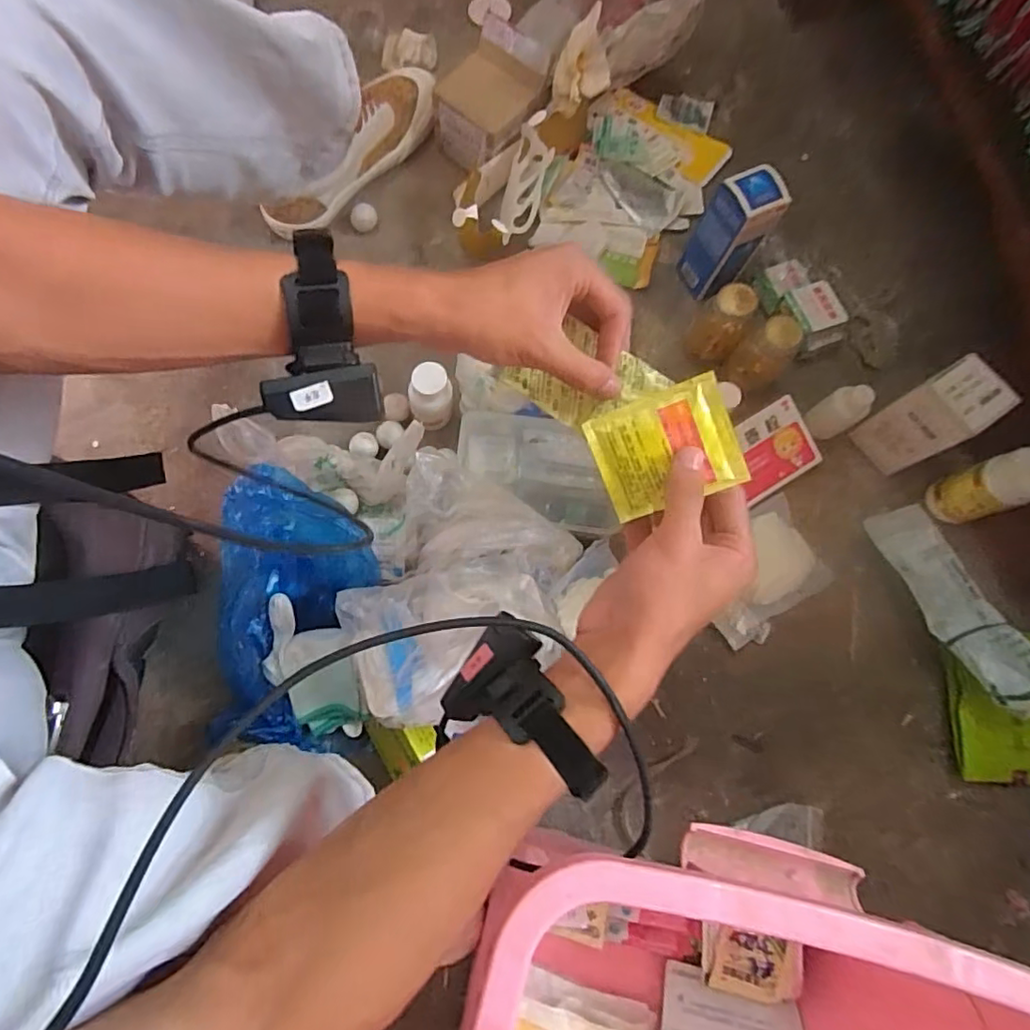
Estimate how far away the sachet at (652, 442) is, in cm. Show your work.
Edges: (598, 471), (733, 425)
Physical span ~ 8.5 cm
Apparent span = sqrt((733 - 598)**2 + (471 - 425)**2) = 143 px
Focal length ~ 590 px
Distance = focal length * physical span / apparent span = 590 * 8.5 / 143 = 35.1 cm
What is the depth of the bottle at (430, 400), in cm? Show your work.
Edges: (430, 361), (430, 430)
Physical span ~ 7.3 cm
Apparent span = 430 - 361 = 69 px
Distance = focal length * physical span / apparent span = 590 * 7.3 / 69 = 62.4 cm
